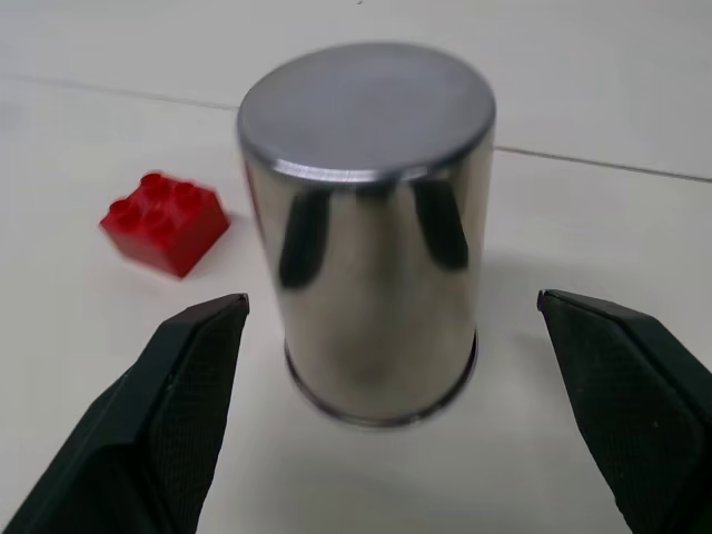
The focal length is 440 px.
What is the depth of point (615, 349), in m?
0.073
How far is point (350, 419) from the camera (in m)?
0.117
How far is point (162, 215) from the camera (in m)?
0.165
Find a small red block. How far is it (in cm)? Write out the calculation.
Position in the image: (169, 221)
Edge pixels: (132, 258), (196, 185)
Size in pixels = √((196 - 132)² + (258 - 185)²) = 97 px
Physical size ≈ 3.9 cm
Distance from the camera = focal length × physical size / size in pixels = 440 × 3.9 / 97 = 17.7 cm
